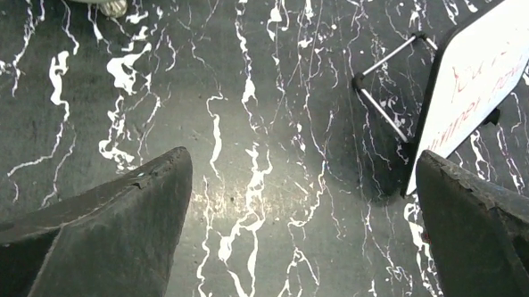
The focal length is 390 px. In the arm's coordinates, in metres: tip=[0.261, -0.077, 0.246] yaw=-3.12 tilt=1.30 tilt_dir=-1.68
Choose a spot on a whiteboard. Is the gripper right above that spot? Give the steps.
Whiteboard: pixel (482, 60)
Where the gripper would land: (196, 221)
Error right in the image ≈ 0.230 m
Error up in the image ≈ 0.146 m
Image right, in the arm's axes = (cos(yaw), sin(yaw)) = (cos(-3.12), sin(-3.12)) = (-1.000, -0.022)
Image up, in the arm's axes = (-sin(yaw), cos(yaw)) = (0.022, -1.000)
Move = error right × image right + error up × image up = 0.230 × (-1.000, -0.022) + 0.146 × (0.022, -1.000) = (-0.227, -0.151) m
New position = tip + move = (0.261, -0.077) + (-0.227, -0.151) = (0.034, -0.228) m
Length of the move = √((-0.227)² + (-0.151)²) = 0.273 m
Lined up (within 0.02 m)? 0.273 ≥ 0.02, so no
